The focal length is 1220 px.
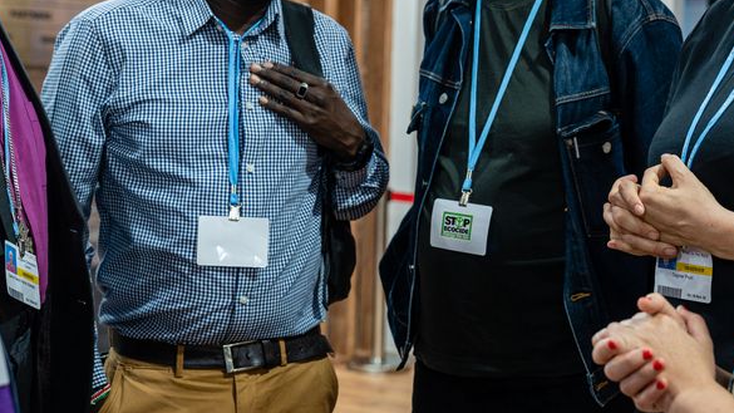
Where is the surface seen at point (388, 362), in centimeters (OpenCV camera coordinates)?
(12, 83, 665)

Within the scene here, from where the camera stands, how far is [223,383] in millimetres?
2656

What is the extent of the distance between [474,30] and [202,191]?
0.71 m

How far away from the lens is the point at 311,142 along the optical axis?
2.79 metres

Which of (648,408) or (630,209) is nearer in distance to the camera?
(648,408)

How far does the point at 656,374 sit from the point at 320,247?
1371 mm

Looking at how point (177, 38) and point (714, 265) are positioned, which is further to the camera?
point (177, 38)

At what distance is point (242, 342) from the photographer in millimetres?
2677

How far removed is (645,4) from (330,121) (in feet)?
2.44

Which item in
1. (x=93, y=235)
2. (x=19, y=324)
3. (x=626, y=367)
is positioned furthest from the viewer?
(x=93, y=235)

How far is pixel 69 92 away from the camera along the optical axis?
2622mm

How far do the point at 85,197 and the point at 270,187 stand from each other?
389mm

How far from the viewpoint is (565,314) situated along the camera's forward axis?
8.52ft

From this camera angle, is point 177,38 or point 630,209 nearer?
point 630,209

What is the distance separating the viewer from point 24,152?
2302 millimetres

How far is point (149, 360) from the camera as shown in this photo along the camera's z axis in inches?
105

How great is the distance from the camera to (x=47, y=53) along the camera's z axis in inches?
414

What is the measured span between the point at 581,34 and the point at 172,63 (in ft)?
2.91

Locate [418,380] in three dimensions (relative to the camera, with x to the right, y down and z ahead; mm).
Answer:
(117, 393, 2788)

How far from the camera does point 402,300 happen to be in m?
2.85

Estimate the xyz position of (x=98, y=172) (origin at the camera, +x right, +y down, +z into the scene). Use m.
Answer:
(-0.58, -0.07, 2.67)

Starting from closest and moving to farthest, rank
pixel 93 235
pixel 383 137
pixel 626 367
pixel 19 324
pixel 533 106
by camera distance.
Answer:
pixel 626 367 → pixel 19 324 → pixel 533 106 → pixel 383 137 → pixel 93 235

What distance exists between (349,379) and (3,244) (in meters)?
4.42
